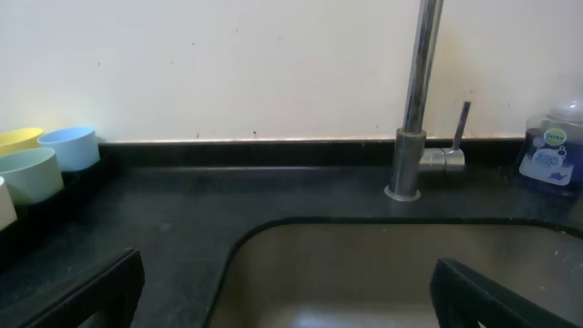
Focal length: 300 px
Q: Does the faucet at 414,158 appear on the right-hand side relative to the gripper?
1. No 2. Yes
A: 2.
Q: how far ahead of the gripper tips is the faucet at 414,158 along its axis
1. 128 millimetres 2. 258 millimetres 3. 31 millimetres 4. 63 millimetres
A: 2.
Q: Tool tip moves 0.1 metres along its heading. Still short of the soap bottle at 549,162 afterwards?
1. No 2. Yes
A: 2.
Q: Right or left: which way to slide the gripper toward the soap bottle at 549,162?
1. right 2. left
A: 1.
